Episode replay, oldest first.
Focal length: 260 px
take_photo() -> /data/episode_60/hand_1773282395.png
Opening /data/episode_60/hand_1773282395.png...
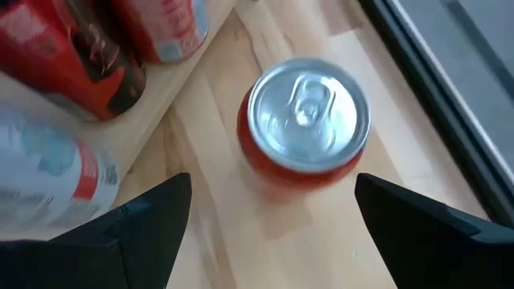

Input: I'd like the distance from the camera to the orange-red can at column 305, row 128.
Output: Around 11.5 cm.
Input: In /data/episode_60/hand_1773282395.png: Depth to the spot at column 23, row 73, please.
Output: Around 12.7 cm.
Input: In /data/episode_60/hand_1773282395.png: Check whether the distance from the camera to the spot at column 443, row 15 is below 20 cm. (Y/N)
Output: N.
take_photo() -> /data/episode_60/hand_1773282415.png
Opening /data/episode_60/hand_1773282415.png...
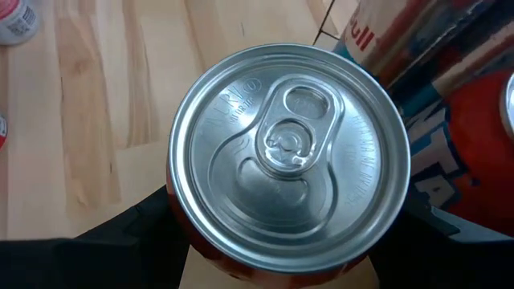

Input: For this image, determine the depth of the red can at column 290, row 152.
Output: Around 6.8 cm.
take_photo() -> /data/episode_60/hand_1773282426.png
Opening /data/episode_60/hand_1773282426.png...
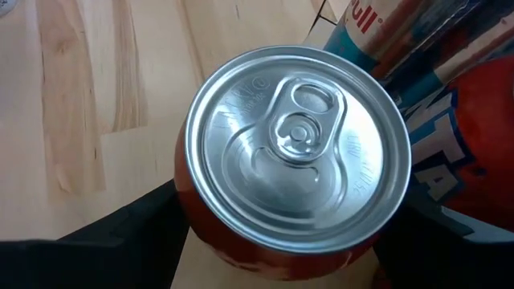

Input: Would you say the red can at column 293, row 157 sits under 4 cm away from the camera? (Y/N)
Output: N.
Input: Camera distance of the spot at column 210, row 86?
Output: Around 7.8 cm.
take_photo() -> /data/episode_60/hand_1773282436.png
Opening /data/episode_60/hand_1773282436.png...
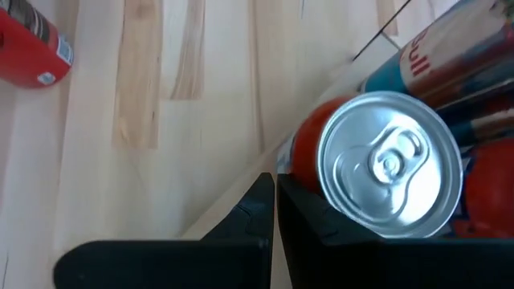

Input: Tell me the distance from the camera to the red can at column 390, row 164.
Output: Around 9.6 cm.
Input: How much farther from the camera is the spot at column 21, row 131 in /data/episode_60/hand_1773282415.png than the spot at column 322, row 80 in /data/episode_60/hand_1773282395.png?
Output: 11.2 cm.
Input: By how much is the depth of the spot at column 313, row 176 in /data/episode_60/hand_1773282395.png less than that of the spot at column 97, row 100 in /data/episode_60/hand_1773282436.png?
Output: 14.0 cm.
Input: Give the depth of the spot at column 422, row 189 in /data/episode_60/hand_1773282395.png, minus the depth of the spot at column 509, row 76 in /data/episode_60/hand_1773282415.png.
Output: 13.2 cm.
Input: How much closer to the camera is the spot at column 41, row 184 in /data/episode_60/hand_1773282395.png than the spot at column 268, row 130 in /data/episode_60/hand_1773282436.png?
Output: 14.5 cm.
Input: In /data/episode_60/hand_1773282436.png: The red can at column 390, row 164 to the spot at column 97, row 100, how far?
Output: Around 26.2 cm.
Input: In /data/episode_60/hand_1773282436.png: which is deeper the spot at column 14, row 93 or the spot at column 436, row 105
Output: The spot at column 14, row 93.
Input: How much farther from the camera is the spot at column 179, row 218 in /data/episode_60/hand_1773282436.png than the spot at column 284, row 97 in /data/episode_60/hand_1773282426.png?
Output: 16.1 cm.
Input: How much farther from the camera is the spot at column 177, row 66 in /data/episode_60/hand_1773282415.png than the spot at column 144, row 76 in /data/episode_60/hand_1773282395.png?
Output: 7.9 cm.
